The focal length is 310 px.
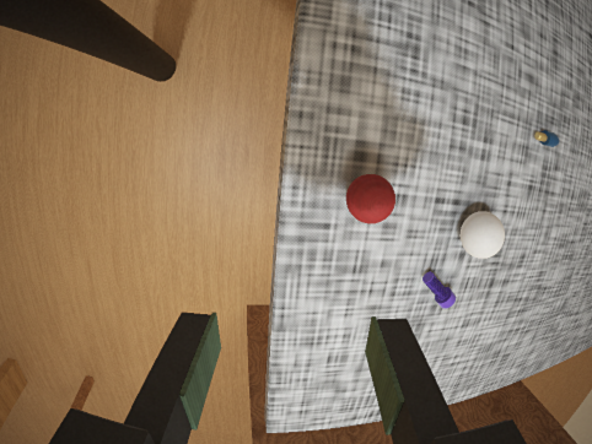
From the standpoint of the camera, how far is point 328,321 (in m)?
0.27

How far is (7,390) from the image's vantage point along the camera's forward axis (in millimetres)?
905

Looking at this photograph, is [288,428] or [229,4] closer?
[288,428]

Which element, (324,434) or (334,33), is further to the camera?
(324,434)

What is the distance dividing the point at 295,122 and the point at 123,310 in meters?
1.14

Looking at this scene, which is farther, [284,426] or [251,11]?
[251,11]

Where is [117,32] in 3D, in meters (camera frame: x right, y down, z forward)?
(-0.302, -0.319, 0.391)

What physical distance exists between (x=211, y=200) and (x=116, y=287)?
51.2cm

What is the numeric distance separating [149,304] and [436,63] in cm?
115.4

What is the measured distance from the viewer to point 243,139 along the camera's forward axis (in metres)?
0.92

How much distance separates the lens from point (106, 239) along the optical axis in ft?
3.09

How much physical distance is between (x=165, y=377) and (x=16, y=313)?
158.8 centimetres

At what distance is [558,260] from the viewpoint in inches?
11.86

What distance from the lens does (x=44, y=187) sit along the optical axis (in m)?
0.84

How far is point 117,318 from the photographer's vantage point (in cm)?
104.2

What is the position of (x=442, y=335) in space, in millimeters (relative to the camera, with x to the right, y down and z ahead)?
(161, 125, 298)

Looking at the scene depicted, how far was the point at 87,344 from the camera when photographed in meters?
1.06

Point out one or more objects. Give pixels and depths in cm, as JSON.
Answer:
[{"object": "plug", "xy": [547, 137], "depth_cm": 22.9}, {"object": "bolt", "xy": [439, 290], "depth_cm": 25.7}, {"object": "ball", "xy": [370, 199], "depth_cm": 19.8}]
